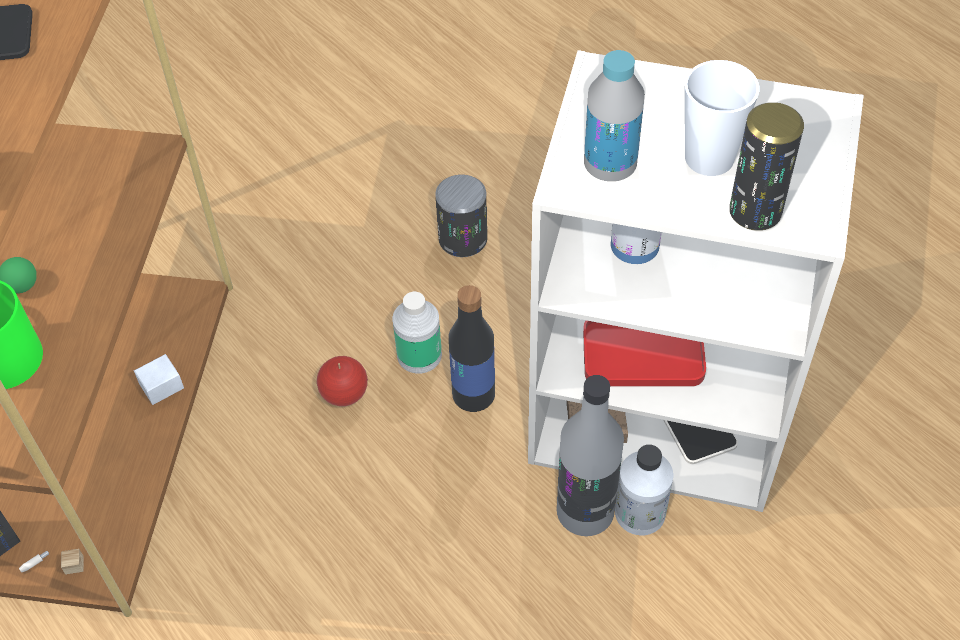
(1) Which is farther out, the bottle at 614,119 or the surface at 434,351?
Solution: surface at 434,351
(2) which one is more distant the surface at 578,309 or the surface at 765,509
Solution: surface at 765,509
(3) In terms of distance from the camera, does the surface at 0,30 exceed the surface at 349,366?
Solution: no
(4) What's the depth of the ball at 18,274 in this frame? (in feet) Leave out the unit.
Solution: 5.1
